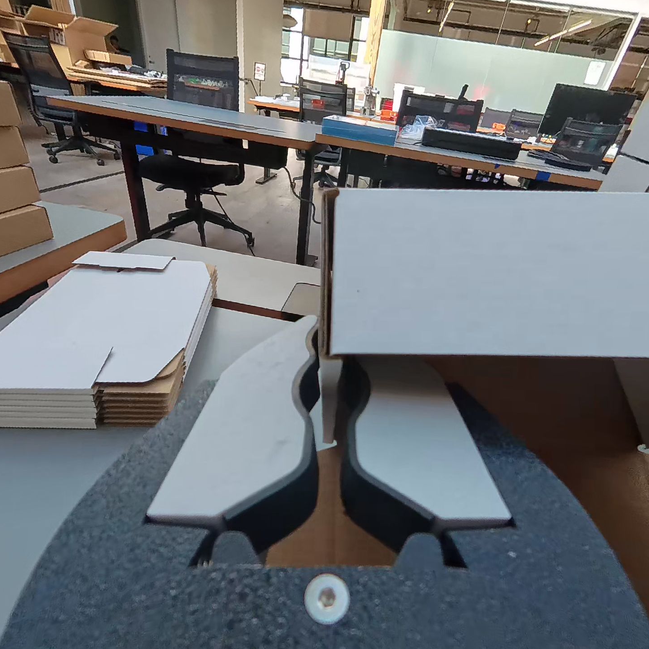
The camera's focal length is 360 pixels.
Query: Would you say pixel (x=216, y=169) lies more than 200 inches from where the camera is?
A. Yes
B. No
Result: B
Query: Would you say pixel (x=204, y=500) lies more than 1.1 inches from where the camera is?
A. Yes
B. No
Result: A
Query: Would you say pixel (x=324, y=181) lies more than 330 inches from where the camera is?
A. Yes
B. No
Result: B
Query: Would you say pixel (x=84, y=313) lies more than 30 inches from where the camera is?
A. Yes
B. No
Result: B
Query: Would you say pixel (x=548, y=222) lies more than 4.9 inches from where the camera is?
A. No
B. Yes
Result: A
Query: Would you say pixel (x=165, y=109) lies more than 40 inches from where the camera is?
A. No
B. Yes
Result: B
